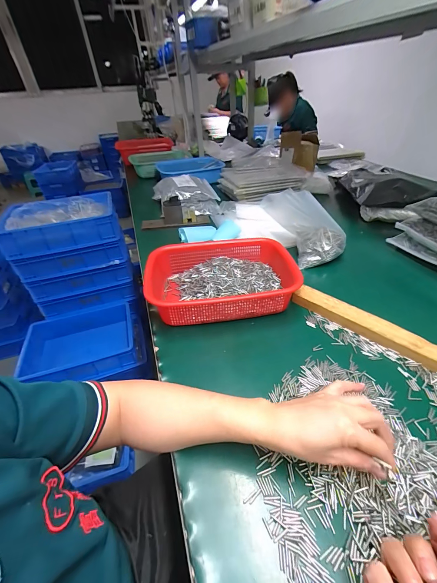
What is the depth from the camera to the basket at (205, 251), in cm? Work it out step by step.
Edge pixels: (143, 289), (302, 274)
Real size across the line of sight ≈ 33.0 cm
Size in the image = √((302 - 143)² + (289 - 274)²) = 160 px
Focal length ≈ 260 px
Depth = focal length × real size / size in the image = 260 × 33.0 / 160 = 53.6 cm
